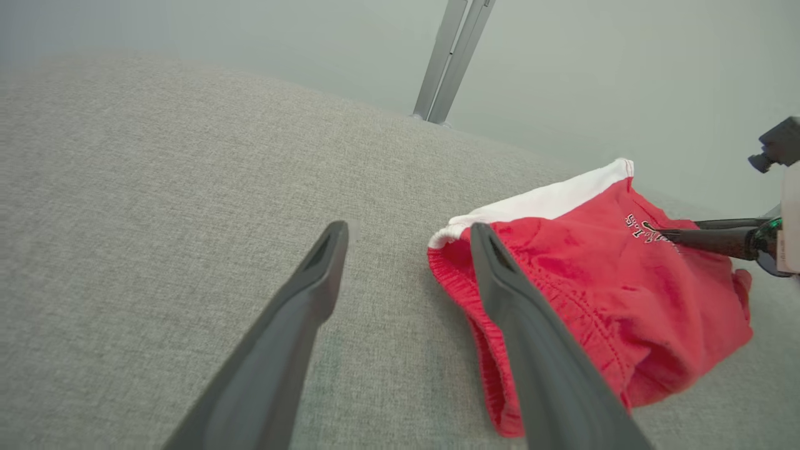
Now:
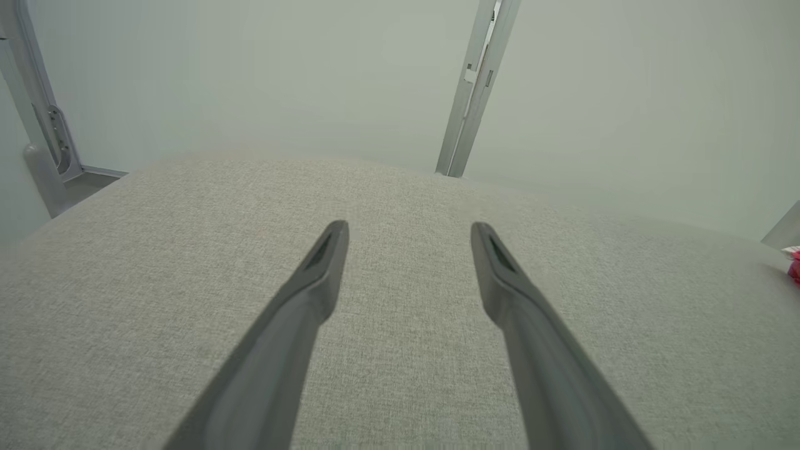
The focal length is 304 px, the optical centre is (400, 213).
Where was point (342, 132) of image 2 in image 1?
[299, 54]
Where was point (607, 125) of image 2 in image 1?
[621, 76]
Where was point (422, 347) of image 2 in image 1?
[306, 419]
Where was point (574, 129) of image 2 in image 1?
[582, 76]
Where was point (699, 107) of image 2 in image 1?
[728, 66]
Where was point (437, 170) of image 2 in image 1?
[416, 112]
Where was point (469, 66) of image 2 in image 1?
out of view
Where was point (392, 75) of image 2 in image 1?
out of view
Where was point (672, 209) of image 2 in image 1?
[670, 182]
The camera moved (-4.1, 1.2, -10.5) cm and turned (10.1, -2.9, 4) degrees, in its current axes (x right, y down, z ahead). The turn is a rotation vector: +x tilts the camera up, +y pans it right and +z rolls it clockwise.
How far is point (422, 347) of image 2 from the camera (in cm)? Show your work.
Match in image 1: (306, 419)
Lens distortion: small
Corrected for the turn = (306, 419) rotated by (-10.1, 2.9, -4) degrees = (328, 512)
Disparity in y = 512 - 347 = 165 px
Pixels from centre = 512 - 213 = 299 px
Depth = (focal length * move down - pixels from centre * move ahead) / disparity = (304 * 1.2 - 299 * (-10.5)) / 165 = (364.8 - (-3139.5)) / 165 = 3504.3 / 165 = 21.2 cm
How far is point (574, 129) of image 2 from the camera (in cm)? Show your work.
Match in image 1: (582, 76)
Lens distortion: small
Corrected for the turn = (582, 76) rotated by (-10.1, 2.9, -4) degrees = (583, 121)
Disparity in x = 583 - 574 = 9 px, too small to triangulate
Estimated depth ~ 71.2 cm
